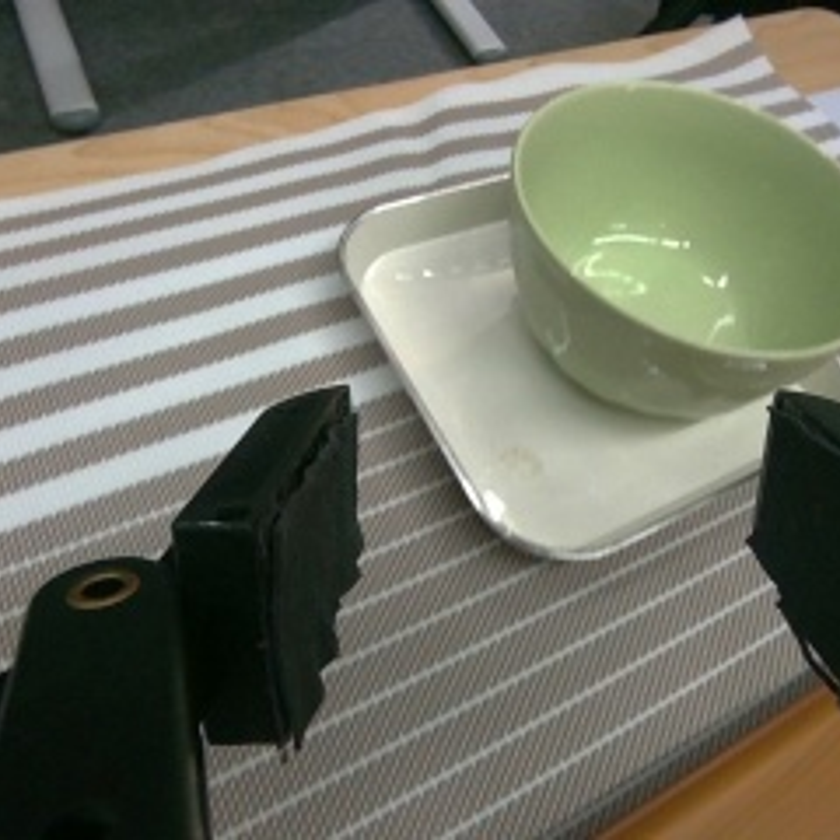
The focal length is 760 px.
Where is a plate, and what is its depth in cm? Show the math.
Pixel: (579, 470)
Edge pixels: (349, 228), (684, 509)
Size in pixels = √((684 − 349)² + (509 − 228)²) = 437 px
Real size ≈ 15.1 cm
Distance = focal length × real size / size in pixels = 760 × 15.1 / 437 = 26.3 cm
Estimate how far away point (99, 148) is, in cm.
32.4
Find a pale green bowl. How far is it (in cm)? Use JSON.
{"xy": [705, 246], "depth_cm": 28.5}
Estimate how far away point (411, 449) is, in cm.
24.2
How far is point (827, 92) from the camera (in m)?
0.407
